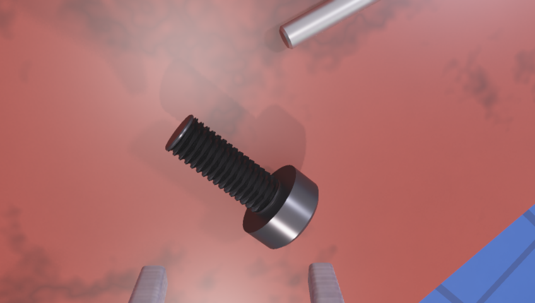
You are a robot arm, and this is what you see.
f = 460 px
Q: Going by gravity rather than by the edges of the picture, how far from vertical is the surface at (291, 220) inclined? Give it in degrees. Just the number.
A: 86
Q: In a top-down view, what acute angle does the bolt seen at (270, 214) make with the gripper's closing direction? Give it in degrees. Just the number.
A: 40
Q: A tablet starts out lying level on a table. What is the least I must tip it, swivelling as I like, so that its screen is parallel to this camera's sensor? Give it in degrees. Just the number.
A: 18
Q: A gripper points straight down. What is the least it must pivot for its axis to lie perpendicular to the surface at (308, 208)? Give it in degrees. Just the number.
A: 30
